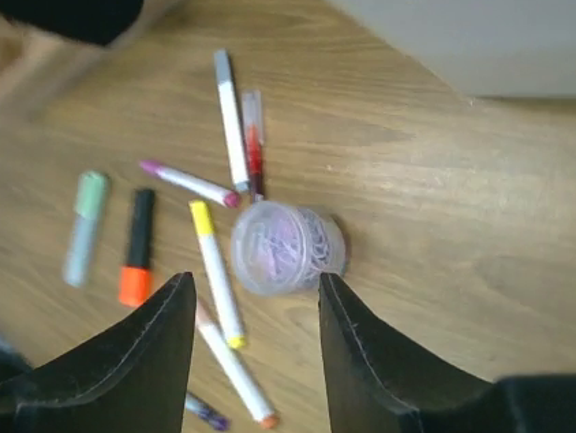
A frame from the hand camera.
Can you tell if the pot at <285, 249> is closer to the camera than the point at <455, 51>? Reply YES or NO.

NO

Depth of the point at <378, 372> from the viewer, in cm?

The depth of the point at <378, 372> is 8.0 centimetres.

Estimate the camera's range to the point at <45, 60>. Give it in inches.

The point at <45, 60> sits 22.3 inches from the camera.

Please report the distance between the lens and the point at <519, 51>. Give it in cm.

The point at <519, 51> appears at a camera distance of 22.5 centimetres.

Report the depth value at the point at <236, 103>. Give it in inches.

Measured from the camera, the point at <236, 103> is 16.9 inches away.

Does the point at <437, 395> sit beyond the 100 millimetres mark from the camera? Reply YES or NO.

NO

